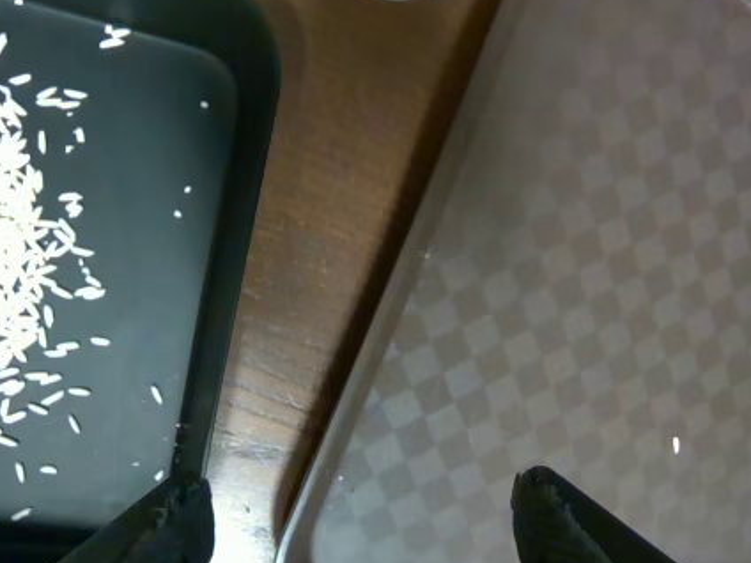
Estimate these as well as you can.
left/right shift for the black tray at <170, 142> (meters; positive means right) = -0.057
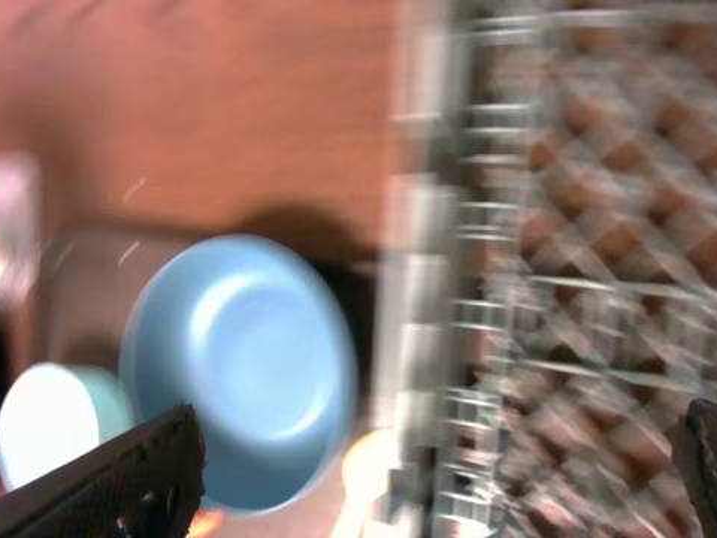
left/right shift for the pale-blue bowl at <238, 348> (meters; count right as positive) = -0.163
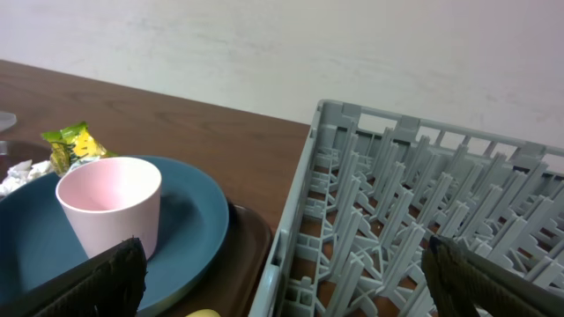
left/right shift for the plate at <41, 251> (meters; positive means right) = -0.217
